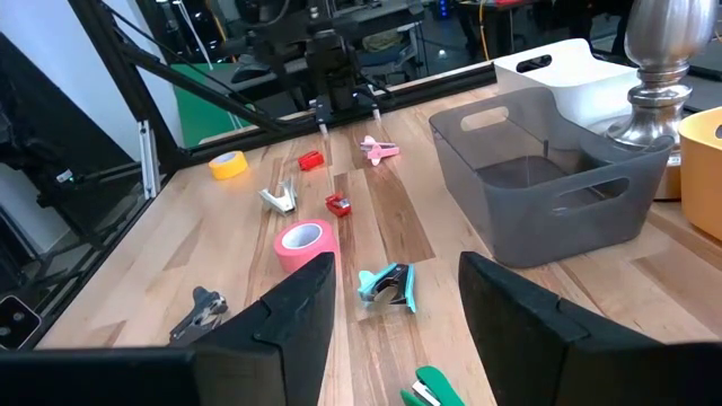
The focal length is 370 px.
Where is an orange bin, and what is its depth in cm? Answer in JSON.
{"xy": [701, 130], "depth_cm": 27.2}
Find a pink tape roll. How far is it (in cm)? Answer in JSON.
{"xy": [307, 238], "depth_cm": 38.4}
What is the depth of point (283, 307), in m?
0.071
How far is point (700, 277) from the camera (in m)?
0.251
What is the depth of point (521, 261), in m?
0.292
